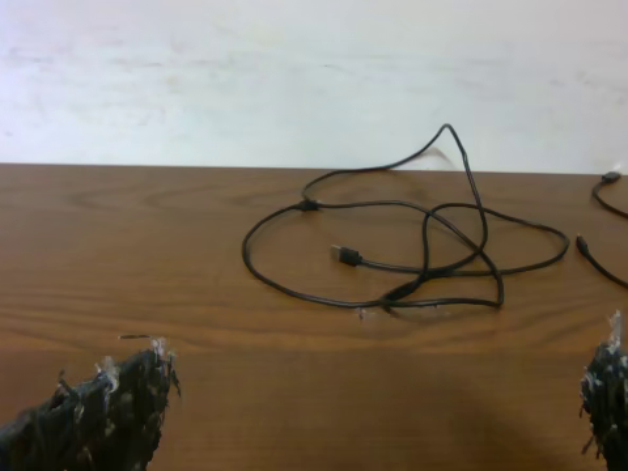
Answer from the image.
Input: Whether the small plug seen at (347, 255) is to the gripper's right.
Output: no
Input: Robot self-check: advance 490 mm in gripper direction; still short of the small plug seen at (347, 255)?
Output: no
